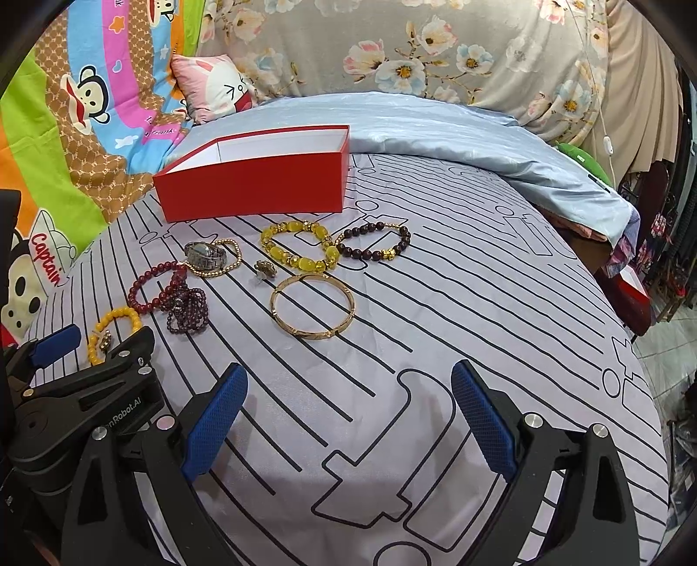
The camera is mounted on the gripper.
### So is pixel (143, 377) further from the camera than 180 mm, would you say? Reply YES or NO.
NO

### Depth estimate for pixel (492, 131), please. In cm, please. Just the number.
66.4

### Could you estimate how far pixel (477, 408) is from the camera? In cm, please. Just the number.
8.3

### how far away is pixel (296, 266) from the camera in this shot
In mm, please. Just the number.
212

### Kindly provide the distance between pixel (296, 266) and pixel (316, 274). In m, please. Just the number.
0.021

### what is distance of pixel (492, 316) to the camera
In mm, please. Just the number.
173

